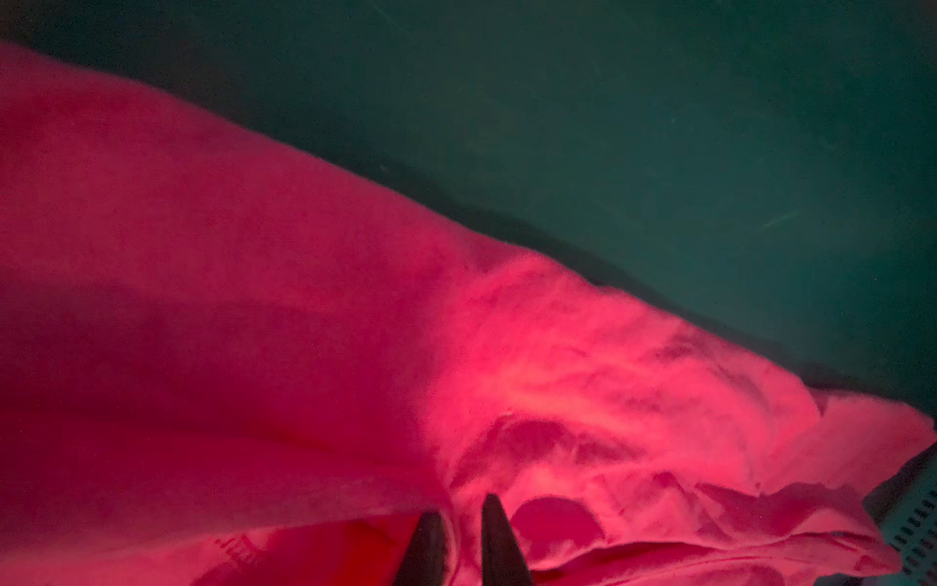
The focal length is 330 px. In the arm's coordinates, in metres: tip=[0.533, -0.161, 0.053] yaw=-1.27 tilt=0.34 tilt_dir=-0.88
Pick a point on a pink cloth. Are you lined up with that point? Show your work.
Pink cloth: at (304, 304)
Where the gripper would land: (441, 446)
Error right in the image ≈ -0.037 m
Error up in the image ≈ 0.050 m
Image right, in the arm's axes = (cos(yaw), sin(yaw)) = (cos(-1.27), sin(-1.27)) = (0.296, -0.955)
Image up, in the arm's axes = (-sin(yaw), cos(yaw)) = (0.955, 0.296)
Move = error right · image right + error up · image up = -0.037 · (0.296, -0.955) + 0.050 · (0.955, 0.296) = (0.037, 0.050) m
New position = tip + move = (0.533, -0.161) + (0.037, 0.050) = (0.570, -0.111) m
Length of the move = √(0.037² + 0.050²) = 0.062 m
Lined up (within 0.02 m)? 0.062 ≥ 0.02, so no
